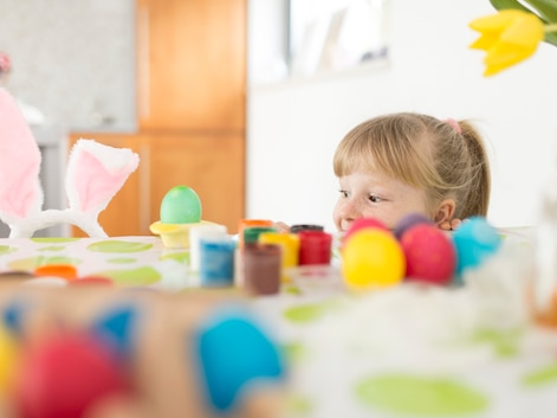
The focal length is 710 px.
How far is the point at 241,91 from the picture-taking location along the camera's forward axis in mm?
3802

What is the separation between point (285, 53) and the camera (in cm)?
390

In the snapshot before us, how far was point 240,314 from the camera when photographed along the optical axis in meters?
0.38

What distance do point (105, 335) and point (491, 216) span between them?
1.70 metres

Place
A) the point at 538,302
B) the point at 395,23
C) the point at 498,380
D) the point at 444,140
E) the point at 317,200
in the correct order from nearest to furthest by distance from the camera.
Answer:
the point at 498,380
the point at 538,302
the point at 444,140
the point at 395,23
the point at 317,200

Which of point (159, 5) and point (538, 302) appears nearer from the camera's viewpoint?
point (538, 302)

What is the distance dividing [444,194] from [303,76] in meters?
1.92

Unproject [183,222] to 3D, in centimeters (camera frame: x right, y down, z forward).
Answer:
(-12, 2, 89)

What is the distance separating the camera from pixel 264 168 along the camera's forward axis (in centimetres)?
362

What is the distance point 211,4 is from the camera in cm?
370

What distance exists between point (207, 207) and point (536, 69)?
2330 millimetres

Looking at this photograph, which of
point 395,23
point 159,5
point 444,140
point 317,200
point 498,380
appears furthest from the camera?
point 159,5

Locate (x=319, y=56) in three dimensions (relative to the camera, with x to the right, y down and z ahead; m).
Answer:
(0.19, -0.71, 3.29)

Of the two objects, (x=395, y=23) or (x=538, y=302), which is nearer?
(x=538, y=302)

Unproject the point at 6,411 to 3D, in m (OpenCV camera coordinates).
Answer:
(-0.12, 0.09, 0.29)

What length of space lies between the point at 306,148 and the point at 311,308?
260cm

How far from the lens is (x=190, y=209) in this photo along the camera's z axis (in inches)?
35.3

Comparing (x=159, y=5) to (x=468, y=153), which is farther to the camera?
(x=159, y=5)

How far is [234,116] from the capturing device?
3.80 meters

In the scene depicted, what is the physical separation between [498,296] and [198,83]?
3.30 m

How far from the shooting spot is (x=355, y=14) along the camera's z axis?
120 inches

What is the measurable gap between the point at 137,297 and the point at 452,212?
1.09 meters

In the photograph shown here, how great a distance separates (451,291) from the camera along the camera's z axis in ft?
1.96
